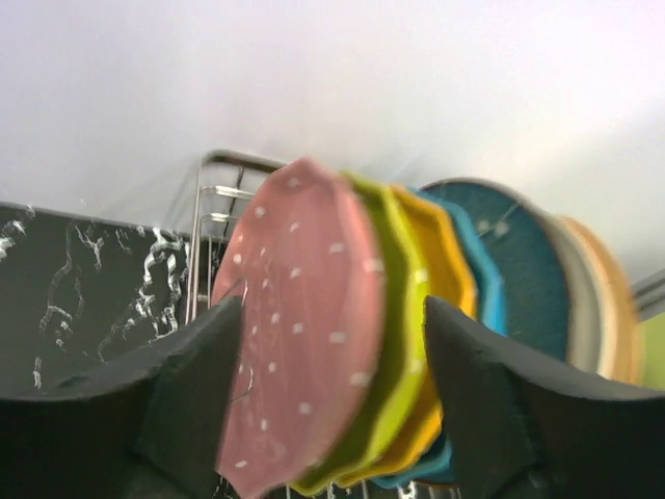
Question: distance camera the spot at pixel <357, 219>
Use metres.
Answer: 0.190

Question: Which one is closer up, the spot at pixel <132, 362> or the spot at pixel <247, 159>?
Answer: spot at pixel <132, 362>

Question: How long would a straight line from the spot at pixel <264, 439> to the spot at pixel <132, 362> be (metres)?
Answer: 0.140

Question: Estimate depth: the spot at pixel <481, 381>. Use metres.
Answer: 0.093

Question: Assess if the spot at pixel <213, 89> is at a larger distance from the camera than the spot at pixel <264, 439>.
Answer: Yes

